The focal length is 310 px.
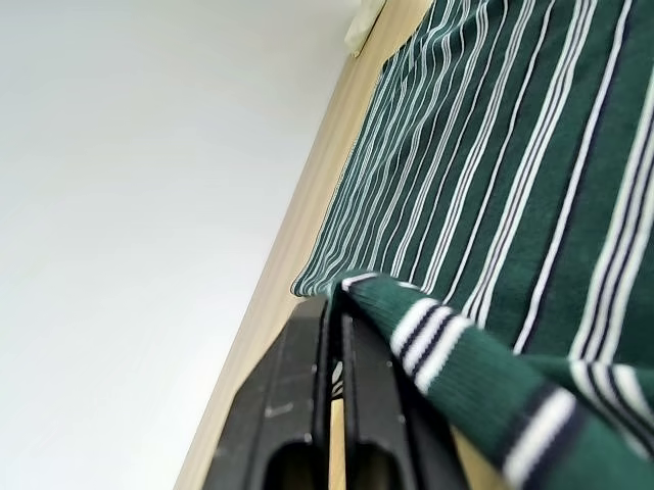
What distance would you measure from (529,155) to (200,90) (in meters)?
0.663

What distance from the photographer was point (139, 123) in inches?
22.48

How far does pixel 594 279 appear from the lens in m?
0.103

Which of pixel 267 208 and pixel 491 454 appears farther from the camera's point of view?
pixel 267 208

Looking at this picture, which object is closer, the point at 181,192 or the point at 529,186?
the point at 529,186

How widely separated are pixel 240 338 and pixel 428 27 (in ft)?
1.838

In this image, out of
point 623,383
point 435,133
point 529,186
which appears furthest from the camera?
point 435,133

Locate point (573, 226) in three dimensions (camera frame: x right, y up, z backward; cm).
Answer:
(9.0, 1.5, -11.4)

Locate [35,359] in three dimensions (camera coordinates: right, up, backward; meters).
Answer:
(-0.477, -0.153, -0.495)

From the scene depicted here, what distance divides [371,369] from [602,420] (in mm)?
62

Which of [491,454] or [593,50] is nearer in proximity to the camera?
[491,454]

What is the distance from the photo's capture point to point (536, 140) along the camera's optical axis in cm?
14.2

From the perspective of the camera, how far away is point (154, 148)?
0.582 meters

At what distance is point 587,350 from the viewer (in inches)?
3.88

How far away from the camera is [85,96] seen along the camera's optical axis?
1.743 ft

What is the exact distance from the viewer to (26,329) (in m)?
0.491

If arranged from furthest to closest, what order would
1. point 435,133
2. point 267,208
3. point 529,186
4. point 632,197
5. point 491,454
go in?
point 267,208 > point 435,133 > point 529,186 > point 632,197 > point 491,454

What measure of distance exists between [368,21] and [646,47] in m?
0.611

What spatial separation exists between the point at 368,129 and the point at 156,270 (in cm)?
45.0

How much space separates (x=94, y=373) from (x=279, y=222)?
435 mm

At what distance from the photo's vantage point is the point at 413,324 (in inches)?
2.55

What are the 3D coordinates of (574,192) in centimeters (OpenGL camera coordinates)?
(9.3, 2.8, -11.8)

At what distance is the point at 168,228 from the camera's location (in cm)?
58.9
